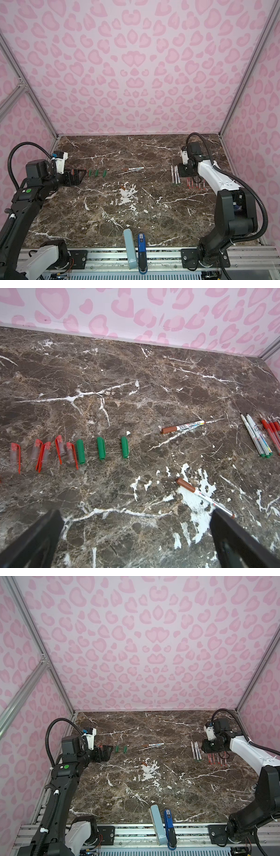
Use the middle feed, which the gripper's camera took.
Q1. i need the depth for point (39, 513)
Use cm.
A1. 23.8 cm

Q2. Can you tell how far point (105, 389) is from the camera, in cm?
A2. 38.0 cm

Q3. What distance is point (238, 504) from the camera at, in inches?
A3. 14.4 in

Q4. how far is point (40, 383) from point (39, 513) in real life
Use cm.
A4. 24.1 cm

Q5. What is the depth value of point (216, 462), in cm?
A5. 39.8 cm

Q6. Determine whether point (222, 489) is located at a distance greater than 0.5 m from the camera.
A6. no

